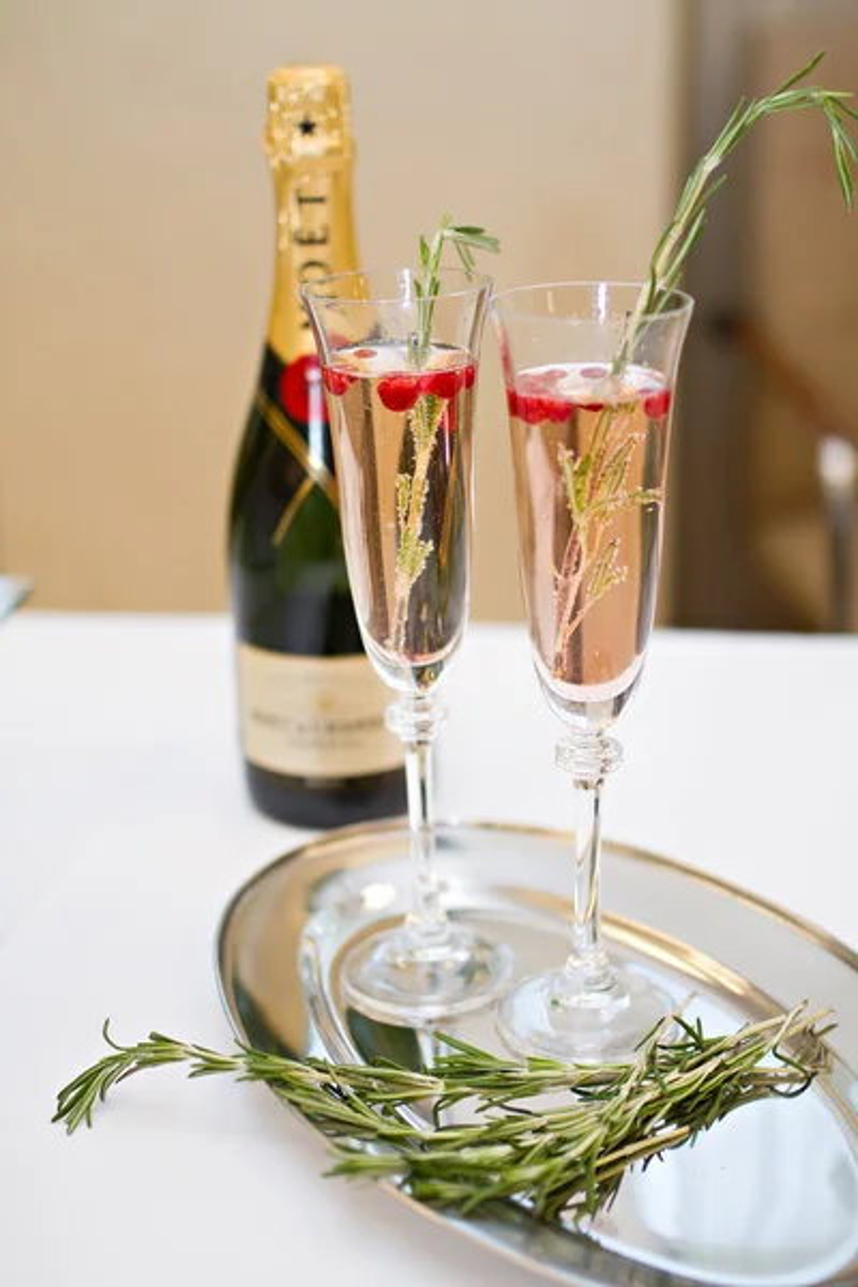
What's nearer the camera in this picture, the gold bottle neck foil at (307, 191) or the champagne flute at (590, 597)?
the champagne flute
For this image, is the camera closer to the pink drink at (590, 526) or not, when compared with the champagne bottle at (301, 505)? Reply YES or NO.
YES
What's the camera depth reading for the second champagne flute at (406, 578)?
~32.4 inches
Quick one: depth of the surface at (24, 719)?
~44.8 inches
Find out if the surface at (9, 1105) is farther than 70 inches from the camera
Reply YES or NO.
NO
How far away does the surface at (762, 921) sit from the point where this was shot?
~34.6 inches
